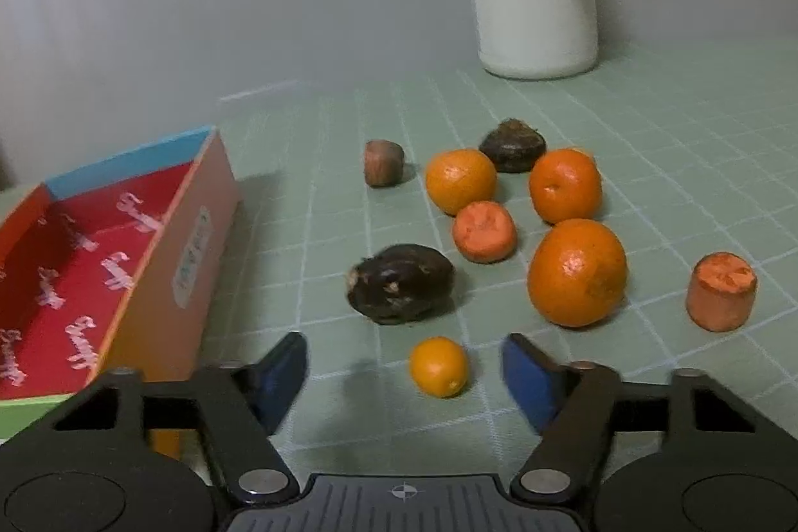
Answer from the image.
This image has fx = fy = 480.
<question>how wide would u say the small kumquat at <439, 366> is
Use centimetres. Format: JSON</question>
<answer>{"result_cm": 2.4}</answer>
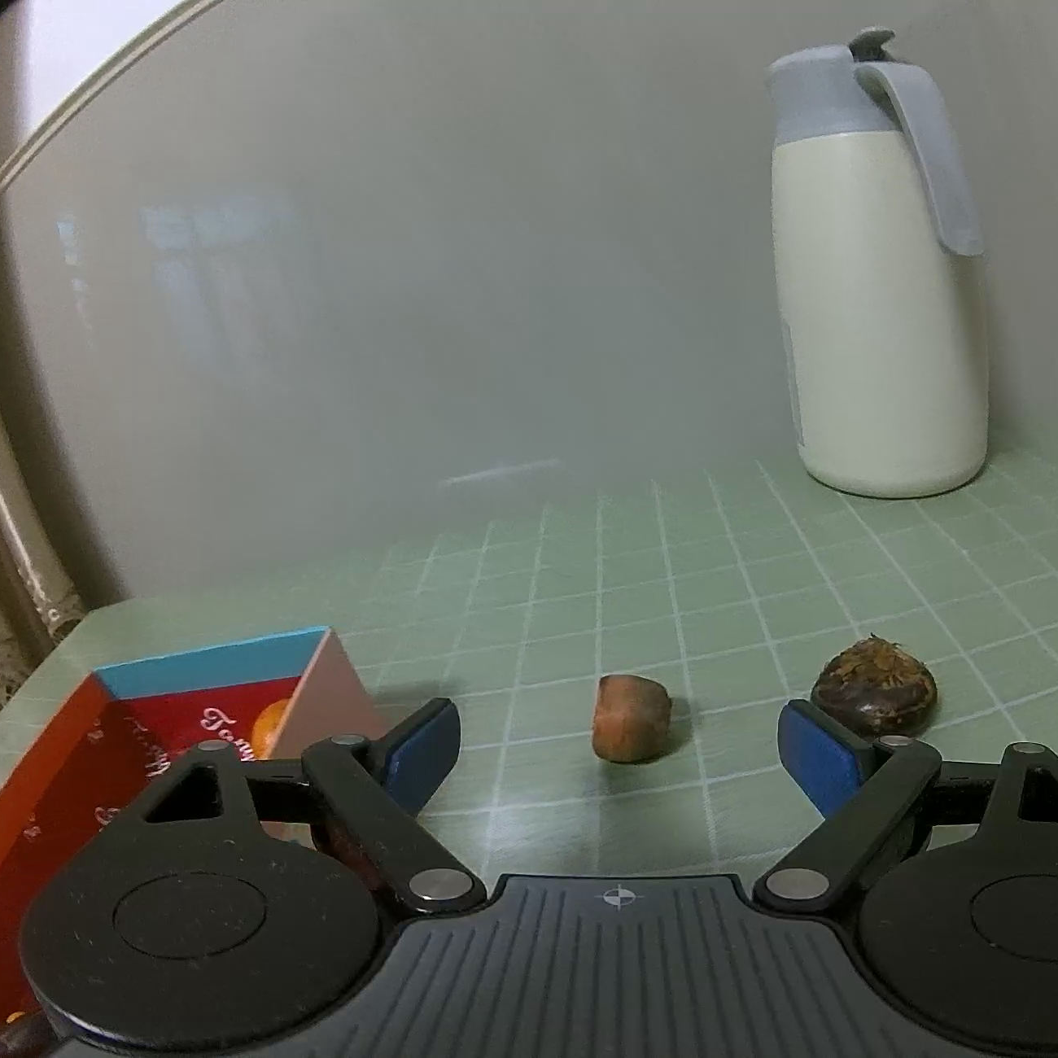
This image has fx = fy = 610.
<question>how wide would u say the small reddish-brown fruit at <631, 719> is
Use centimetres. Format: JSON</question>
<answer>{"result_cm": 2.6}</answer>
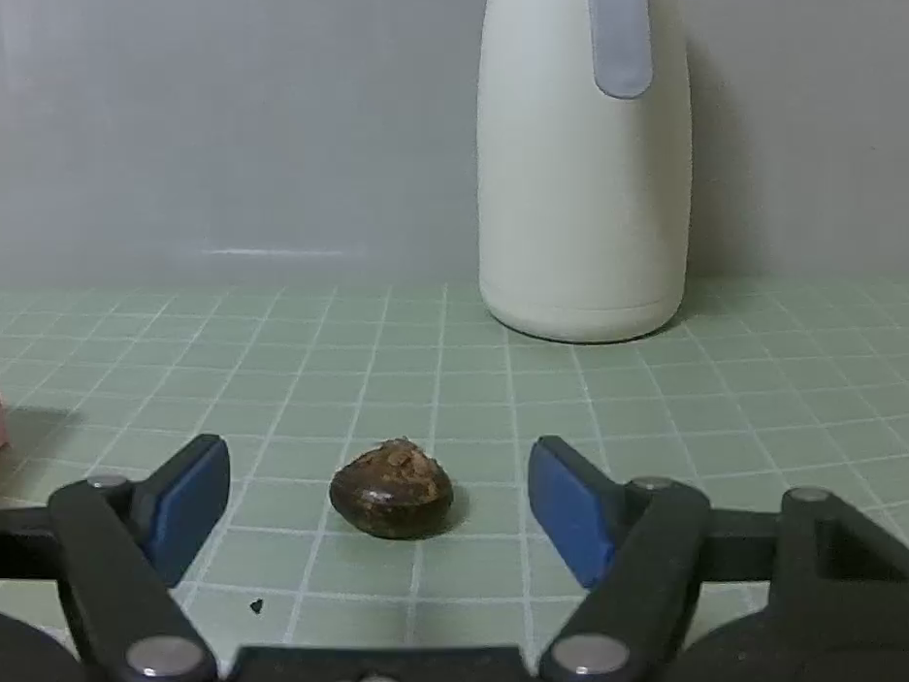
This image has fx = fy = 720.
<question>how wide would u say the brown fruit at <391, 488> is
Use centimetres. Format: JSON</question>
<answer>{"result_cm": 3.9}</answer>
